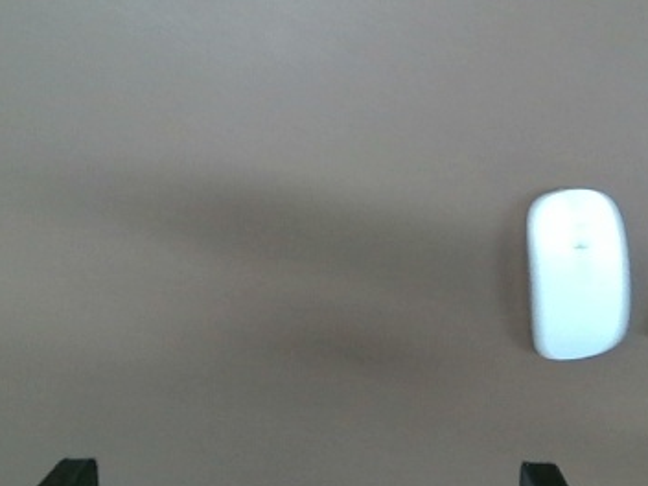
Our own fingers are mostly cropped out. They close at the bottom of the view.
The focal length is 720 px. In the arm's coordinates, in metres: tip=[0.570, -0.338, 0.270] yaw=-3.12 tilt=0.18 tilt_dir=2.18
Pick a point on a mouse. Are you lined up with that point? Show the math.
Mouse: at (575, 273)
Where the gripper would land: (292, 203)
Gap right in the image ≈ 0.177 m
Gap up in the image ≈ -0.049 m
Image right, in the arm's axes = (cos(yaw), sin(yaw)) = (cos(-3.12), sin(-3.12)) = (-1.000, -0.022)
Image up, in the arm's axes = (-sin(yaw), cos(yaw)) = (0.022, -1.000)
Move = gap right × image right + gap up × image up = 0.177 × (-1.000, -0.022) + (-0.049) × (0.022, -1.000) = (-0.178, 0.045) m
Goal = tip + move = (0.570, -0.338) + (-0.178, 0.045) = (0.392, -0.293) m
Distance to move = √((-0.178)² + 0.045²) = 0.184 m
Lined up (within 0.02 m)? 0.184 ≥ 0.02, so no
